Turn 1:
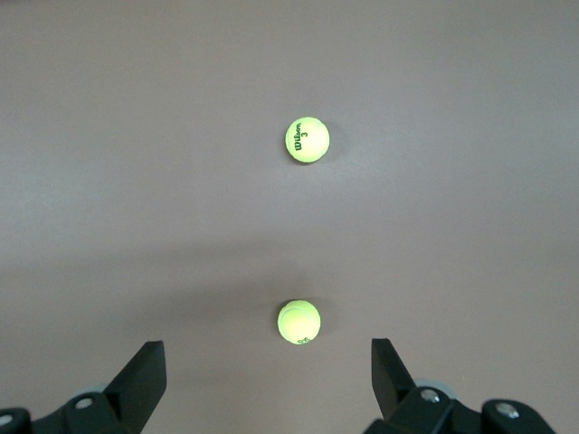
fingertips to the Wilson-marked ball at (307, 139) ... 396 millimeters
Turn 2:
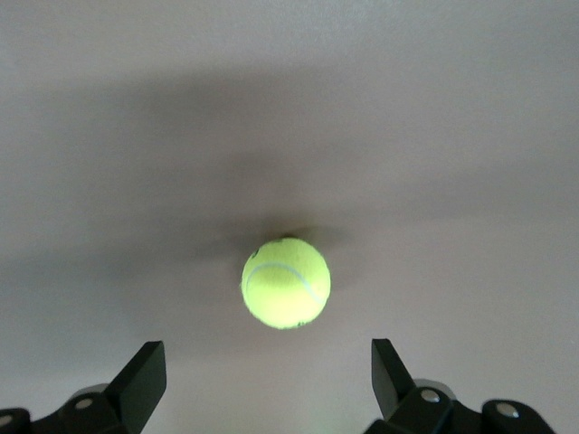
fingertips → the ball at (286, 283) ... 89 millimeters
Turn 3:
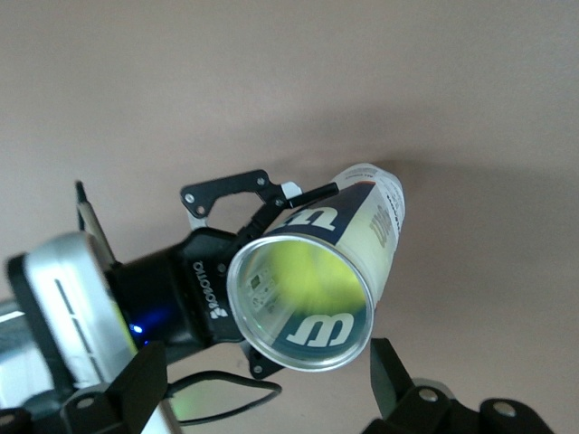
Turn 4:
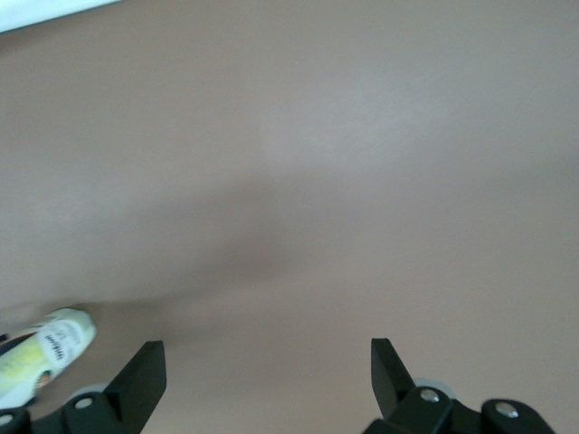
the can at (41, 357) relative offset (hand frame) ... left 290 millimeters, down 138 millimeters, forward 244 millimeters
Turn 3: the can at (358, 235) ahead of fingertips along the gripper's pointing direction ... 43 millimeters
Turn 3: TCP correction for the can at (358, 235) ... right 50 millimeters, up 45 millimeters
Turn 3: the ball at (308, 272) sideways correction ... right 23 millimeters
